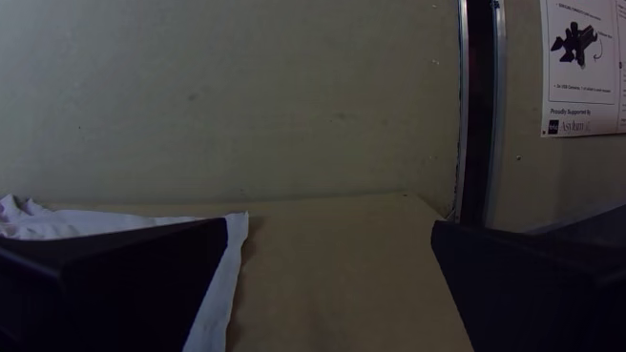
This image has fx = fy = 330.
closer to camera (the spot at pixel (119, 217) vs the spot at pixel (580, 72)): The spot at pixel (119, 217).
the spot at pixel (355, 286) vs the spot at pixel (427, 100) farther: The spot at pixel (427, 100).
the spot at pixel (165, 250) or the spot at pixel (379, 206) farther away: The spot at pixel (379, 206).
